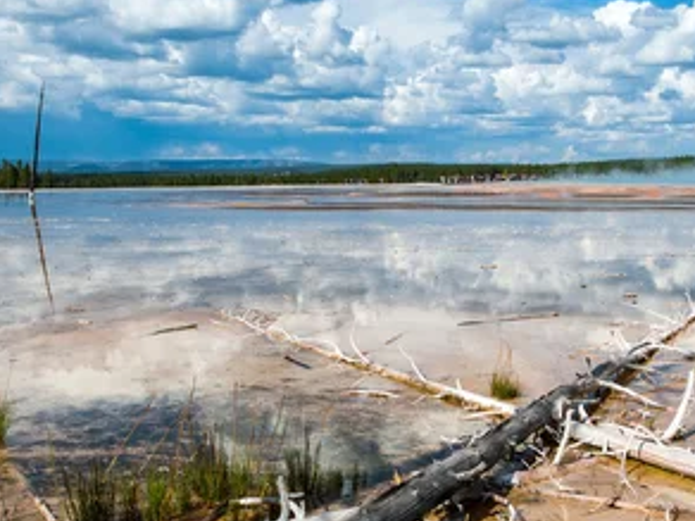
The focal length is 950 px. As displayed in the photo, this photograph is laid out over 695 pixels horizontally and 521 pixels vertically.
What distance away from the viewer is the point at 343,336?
12.3 metres

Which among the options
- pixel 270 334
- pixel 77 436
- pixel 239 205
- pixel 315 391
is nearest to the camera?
pixel 77 436

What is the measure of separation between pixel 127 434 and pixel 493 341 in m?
5.26

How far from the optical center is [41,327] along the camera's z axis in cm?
1327

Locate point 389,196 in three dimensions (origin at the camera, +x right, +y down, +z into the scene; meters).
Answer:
(3.27, -4.99, 73.98)

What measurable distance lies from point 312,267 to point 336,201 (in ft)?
146

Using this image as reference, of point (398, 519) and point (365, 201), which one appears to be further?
point (365, 201)

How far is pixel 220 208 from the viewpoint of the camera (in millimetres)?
55018

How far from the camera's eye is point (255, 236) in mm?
30072

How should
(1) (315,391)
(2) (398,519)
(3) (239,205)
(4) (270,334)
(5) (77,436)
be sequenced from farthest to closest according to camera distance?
1. (3) (239,205)
2. (4) (270,334)
3. (1) (315,391)
4. (5) (77,436)
5. (2) (398,519)

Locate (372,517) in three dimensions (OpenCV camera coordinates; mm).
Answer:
(143, 1437, 5337)

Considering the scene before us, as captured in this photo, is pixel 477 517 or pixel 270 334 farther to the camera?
pixel 270 334

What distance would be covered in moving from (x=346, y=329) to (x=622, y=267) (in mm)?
8986

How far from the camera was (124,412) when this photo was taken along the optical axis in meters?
8.80

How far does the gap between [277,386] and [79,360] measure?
2.62m

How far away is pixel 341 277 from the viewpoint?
60.9 feet

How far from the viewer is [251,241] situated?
28104 mm

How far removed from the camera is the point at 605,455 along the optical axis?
7.23 metres

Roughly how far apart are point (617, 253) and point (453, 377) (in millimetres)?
13923

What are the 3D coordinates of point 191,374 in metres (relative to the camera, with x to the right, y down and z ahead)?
(-1.64, 1.21, 10.32)

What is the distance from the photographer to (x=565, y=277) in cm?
1815

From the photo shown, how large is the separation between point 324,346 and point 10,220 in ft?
112

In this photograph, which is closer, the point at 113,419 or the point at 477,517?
the point at 477,517
